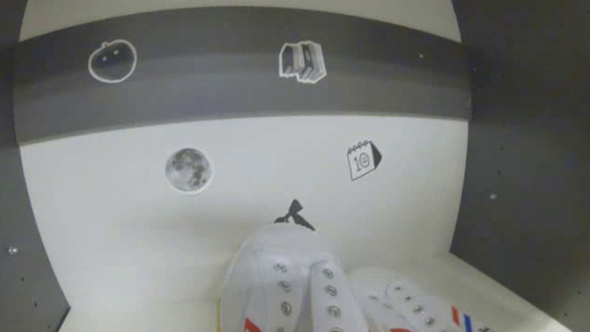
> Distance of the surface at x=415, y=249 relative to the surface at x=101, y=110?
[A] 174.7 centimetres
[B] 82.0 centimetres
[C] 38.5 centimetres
C
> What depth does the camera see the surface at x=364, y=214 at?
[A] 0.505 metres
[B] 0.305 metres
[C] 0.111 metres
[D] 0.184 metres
B
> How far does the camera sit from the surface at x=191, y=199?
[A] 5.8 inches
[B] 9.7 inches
B
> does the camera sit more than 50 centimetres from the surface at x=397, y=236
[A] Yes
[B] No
B
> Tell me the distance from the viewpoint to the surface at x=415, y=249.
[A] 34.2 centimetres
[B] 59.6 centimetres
A
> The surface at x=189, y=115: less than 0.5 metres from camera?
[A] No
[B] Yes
B
